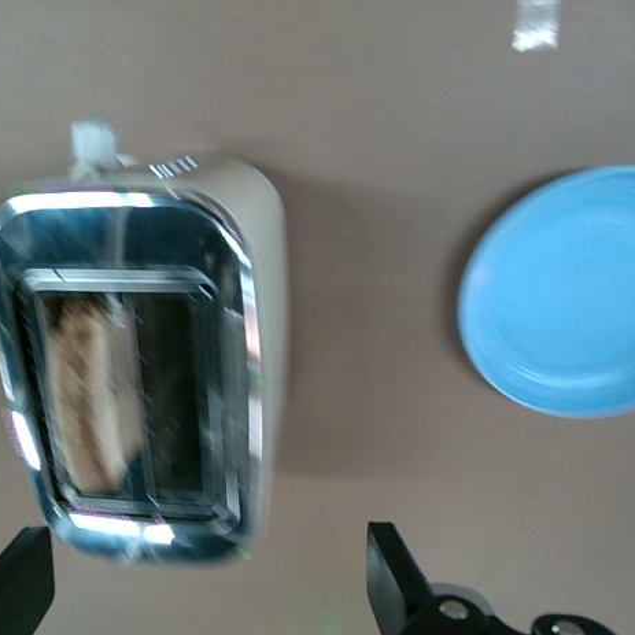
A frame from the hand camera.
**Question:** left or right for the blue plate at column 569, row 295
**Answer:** Right

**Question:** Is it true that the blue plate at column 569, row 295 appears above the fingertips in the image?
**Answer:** Yes

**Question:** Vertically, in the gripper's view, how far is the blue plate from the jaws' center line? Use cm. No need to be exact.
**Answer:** Up by 7 cm

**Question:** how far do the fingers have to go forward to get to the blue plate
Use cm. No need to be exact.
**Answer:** 26 cm

